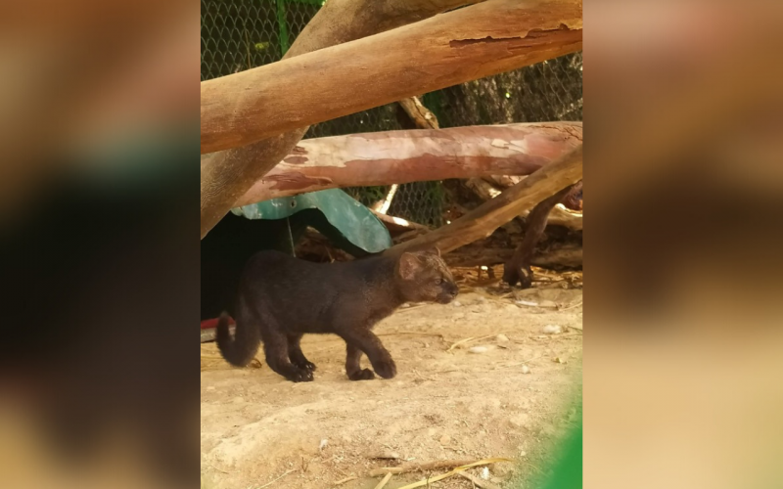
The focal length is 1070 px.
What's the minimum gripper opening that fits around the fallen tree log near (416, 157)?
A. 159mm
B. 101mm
B.
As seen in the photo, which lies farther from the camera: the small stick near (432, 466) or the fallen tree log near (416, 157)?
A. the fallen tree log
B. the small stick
A.
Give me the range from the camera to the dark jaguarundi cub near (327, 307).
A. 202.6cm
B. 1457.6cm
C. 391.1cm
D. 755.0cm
A.
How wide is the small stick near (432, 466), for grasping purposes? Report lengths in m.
0.011m
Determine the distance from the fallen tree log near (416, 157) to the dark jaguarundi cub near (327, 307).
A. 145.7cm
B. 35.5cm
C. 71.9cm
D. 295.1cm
B.
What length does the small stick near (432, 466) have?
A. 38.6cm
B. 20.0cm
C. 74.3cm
B.
